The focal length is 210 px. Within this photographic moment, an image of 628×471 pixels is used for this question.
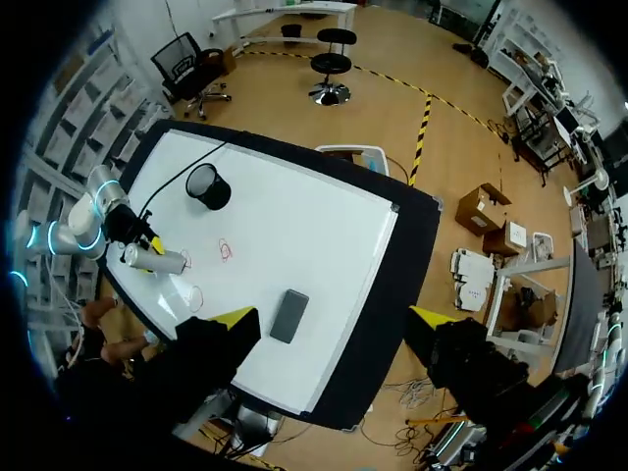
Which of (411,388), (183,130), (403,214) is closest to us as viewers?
(403,214)

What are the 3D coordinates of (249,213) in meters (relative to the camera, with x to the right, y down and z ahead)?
(-0.192, -0.055, 0.480)

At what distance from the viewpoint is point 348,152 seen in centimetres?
110.0

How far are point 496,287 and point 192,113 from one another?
122.50 inches

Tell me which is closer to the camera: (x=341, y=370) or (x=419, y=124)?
(x=341, y=370)

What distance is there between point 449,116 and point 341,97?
1099mm

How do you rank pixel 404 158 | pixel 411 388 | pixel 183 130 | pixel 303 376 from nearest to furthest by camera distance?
1. pixel 303 376
2. pixel 183 130
3. pixel 411 388
4. pixel 404 158

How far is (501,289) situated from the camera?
1.063 meters

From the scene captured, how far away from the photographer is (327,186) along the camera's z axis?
497 mm

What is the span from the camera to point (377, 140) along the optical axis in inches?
56.79

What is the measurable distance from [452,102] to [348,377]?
8.329ft

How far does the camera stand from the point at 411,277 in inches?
17.90

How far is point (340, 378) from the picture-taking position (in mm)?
399

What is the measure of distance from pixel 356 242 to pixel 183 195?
509 millimetres

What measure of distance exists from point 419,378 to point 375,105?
2.171m

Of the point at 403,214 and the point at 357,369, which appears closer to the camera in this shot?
the point at 357,369

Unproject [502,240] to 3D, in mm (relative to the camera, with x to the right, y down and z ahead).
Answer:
(1186, 33, 1031)

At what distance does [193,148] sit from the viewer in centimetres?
52.7

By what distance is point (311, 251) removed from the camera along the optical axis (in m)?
0.462

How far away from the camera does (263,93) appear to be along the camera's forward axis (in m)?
1.553

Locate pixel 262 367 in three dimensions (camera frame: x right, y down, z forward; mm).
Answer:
(-155, 311, 399)

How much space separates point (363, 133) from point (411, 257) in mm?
1304
